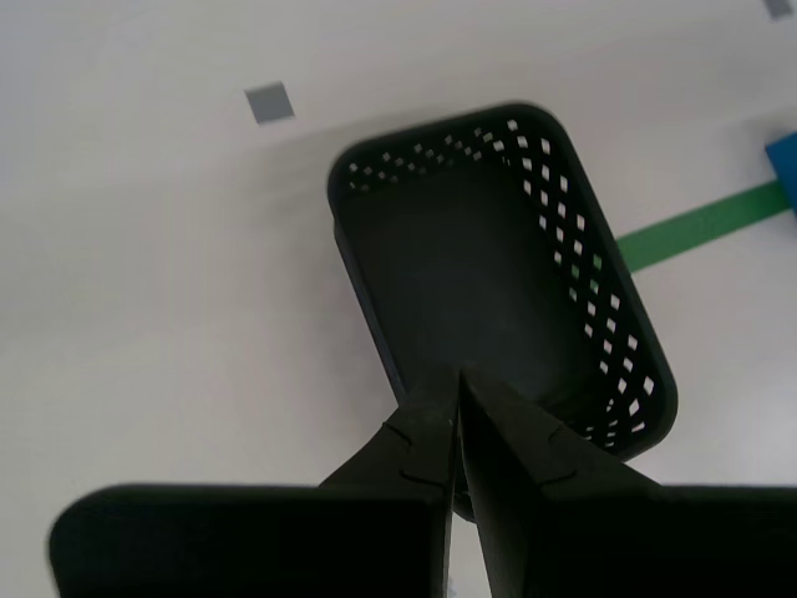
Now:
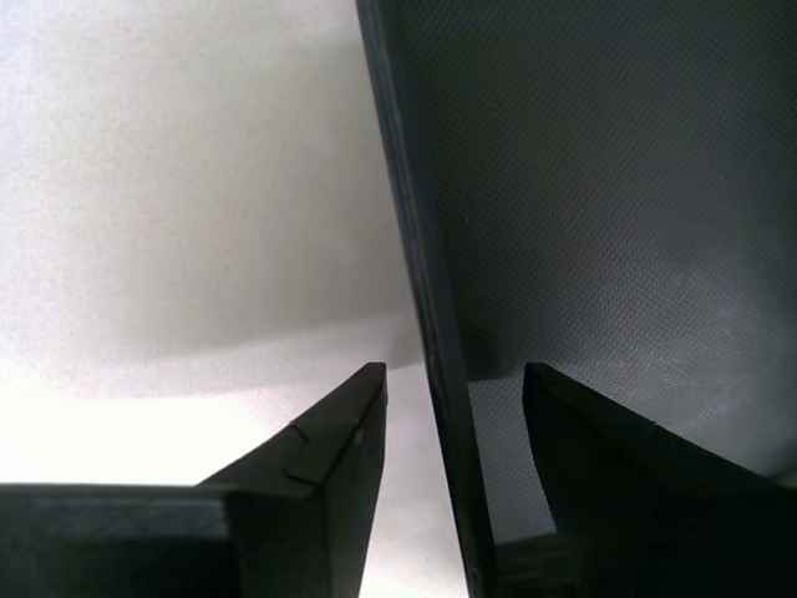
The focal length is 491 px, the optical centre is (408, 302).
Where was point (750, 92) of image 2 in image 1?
[483, 243]
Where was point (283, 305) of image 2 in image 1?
[321, 351]
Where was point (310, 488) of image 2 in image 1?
on the gripper
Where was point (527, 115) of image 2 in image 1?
[403, 264]
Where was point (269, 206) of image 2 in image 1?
[311, 312]
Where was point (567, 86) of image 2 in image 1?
[415, 252]
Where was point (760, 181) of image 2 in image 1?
[499, 272]
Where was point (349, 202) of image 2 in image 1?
[342, 306]
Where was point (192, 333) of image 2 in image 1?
[285, 368]
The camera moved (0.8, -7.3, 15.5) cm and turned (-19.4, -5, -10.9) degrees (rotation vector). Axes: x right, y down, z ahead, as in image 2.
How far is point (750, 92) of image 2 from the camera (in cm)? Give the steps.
In image 1: (483, 243)
Lens distortion: small
Corrected for the turn = (483, 243) rotated by (19.4, 5, 10.9) degrees = (566, 80)
Disparity in x = 566 - 750 = -184 px
Pixels from centre = 566 - 408 = 158 px
Depth = (focal length * move right - pixels from centre * move ahead) / disparity = (491 * 0.8 - 158 * 15.5) / (-184) = (392.8 - 2449) / (-184) = -2056.2 / (-184) = 11.2 cm
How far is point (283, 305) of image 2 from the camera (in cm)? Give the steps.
In image 1: (321, 351)
Lens distortion: small
Corrected for the turn = (321, 351) rotated by (19.4, 5, 10.9) degrees = (371, 170)
Disparity in y = 170 - 305 = -135 px
Pixels from centre = 170 - 302 = -132 px
Depth = (focal length * move down - pixels from centre * move ahead) / disparity = (491 * (-7.3) - (-132) * 15.5) / (-135) = (-3584.3 - (-2046)) / (-135) = -1538.3 / (-135) = 11.4 cm
